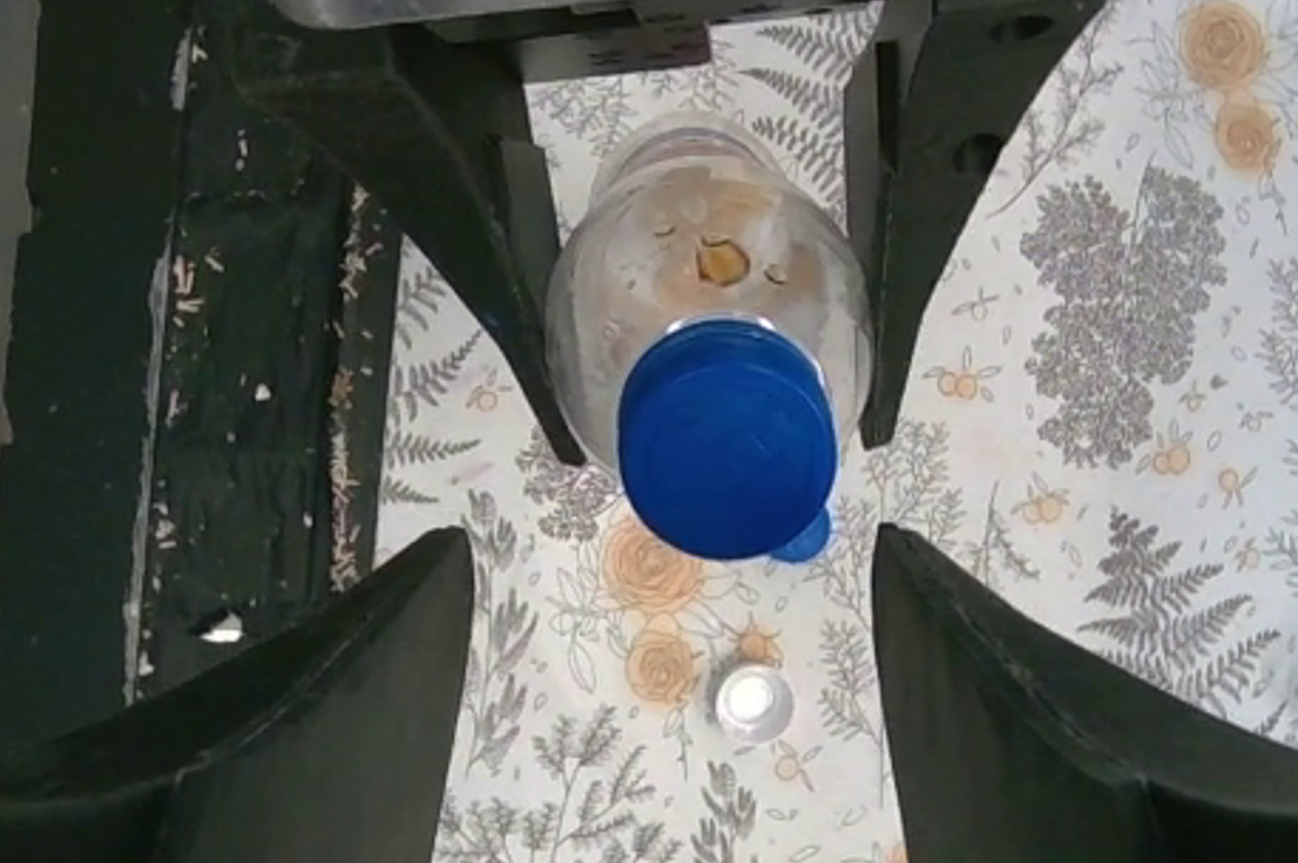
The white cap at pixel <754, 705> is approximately 0.030 m in width.
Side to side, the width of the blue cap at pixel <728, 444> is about 0.029 m.
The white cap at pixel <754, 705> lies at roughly 0.438 m from the camera.
